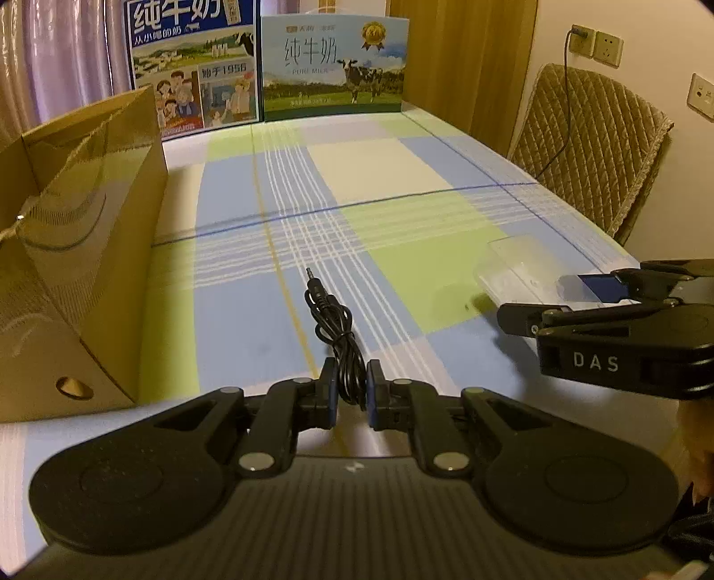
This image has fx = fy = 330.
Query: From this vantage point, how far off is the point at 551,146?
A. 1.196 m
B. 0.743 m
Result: B. 0.743 m
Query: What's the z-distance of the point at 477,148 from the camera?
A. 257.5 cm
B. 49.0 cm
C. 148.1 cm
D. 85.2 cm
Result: B. 49.0 cm
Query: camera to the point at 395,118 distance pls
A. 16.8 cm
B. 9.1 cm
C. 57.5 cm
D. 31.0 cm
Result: C. 57.5 cm
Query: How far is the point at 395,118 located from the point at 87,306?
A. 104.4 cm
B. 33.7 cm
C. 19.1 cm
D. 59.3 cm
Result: D. 59.3 cm
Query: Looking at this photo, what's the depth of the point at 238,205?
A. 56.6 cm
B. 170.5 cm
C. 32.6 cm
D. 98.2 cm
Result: C. 32.6 cm
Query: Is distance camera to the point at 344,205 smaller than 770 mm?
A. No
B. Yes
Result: B. Yes
